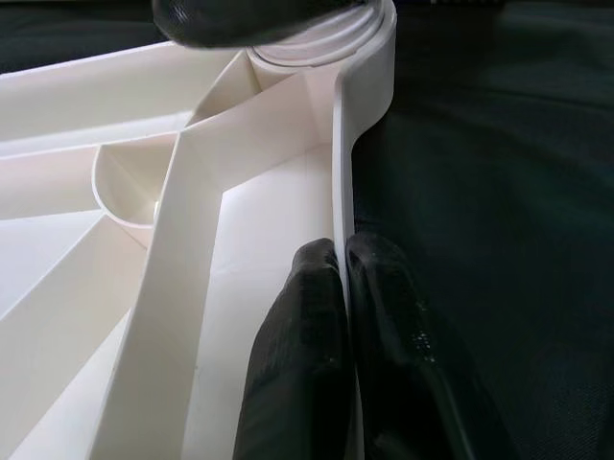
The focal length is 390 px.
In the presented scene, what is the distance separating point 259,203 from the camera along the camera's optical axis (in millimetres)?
160

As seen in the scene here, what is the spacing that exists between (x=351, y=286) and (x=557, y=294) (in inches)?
2.63

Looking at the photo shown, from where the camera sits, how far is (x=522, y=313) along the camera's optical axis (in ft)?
0.345

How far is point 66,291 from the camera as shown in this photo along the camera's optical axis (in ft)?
0.432

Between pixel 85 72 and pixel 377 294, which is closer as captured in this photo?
pixel 377 294

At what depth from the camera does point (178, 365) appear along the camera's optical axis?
11.8 centimetres

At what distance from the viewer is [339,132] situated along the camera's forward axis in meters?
0.122

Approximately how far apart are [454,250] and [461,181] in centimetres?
2.9

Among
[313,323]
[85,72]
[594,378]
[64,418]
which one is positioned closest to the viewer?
[313,323]

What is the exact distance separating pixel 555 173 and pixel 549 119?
2.8 cm

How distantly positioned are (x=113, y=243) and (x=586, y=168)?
0.547ft

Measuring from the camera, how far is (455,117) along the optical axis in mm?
156

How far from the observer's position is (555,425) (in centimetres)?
8.8

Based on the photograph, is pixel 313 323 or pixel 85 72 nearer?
pixel 313 323

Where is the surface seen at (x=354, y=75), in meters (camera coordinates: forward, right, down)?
(0.138, 0.016, -0.054)

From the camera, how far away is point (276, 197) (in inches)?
6.28

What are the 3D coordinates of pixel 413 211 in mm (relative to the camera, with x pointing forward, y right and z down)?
(134, 36, -6)

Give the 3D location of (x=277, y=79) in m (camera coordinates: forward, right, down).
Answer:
(0.154, -0.012, -0.059)

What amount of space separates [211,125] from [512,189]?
0.366ft

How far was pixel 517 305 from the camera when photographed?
0.351 ft

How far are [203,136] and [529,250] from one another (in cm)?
12.1

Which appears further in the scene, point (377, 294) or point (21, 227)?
point (21, 227)

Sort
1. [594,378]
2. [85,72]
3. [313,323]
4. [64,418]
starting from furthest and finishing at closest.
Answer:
1. [85,72]
2. [64,418]
3. [594,378]
4. [313,323]
